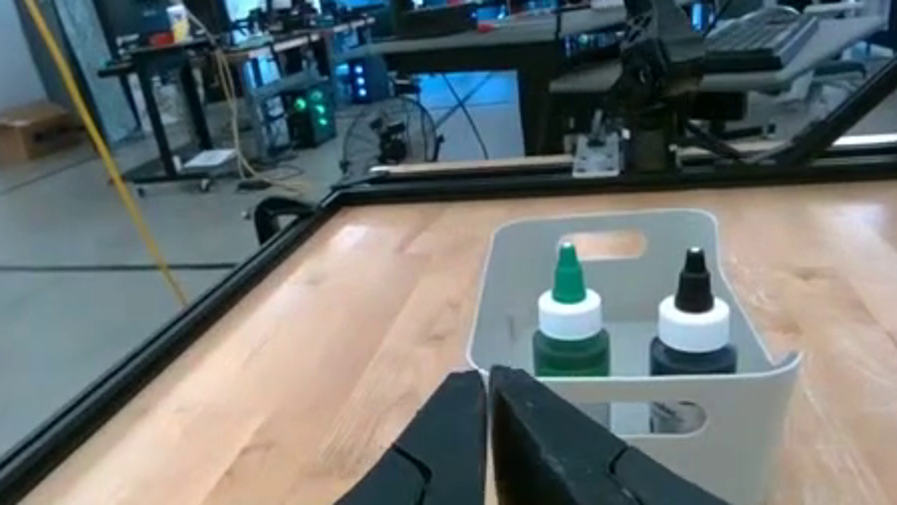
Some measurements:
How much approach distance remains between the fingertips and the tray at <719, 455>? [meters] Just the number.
0.133
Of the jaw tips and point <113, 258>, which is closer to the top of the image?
point <113, 258>
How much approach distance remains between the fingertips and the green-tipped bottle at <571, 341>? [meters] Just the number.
0.161
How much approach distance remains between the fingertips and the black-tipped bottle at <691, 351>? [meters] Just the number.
0.140
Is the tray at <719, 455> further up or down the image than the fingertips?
down
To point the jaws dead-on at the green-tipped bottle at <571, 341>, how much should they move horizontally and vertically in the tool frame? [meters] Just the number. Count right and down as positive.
[+0.056, +0.071]
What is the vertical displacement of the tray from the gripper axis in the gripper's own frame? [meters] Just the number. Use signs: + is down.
+0.111
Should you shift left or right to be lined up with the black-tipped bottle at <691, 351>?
right
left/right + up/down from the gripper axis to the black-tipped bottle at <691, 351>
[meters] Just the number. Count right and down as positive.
[+0.100, +0.065]
